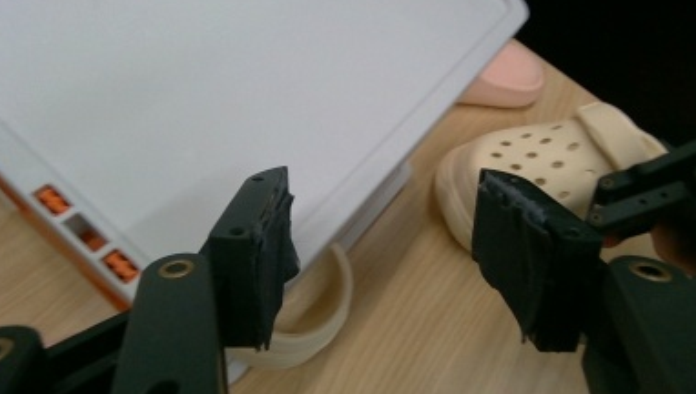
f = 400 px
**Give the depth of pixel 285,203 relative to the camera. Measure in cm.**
roughly 9.2 centimetres

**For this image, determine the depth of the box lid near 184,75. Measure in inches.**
roughly 5.4 inches

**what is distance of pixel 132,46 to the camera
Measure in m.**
roughly 0.137 metres

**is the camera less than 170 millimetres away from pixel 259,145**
yep

